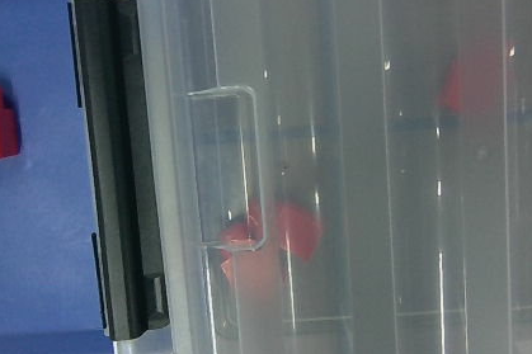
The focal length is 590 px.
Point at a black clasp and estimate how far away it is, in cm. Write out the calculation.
Position in the image: (118, 164)
Edge pixels: (90, 168), (151, 162)
Apparent size = √((151 − 90)² + (168 − 162)²) = 61 px
Actual size ≈ 2.9 cm
Distance from the camera = focal length × actual size ÷ apparent size = 590 × 2.9 ÷ 61 = 28.0 cm
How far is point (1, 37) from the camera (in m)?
0.440
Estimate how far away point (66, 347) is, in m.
0.460
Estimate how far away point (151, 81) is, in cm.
29.3
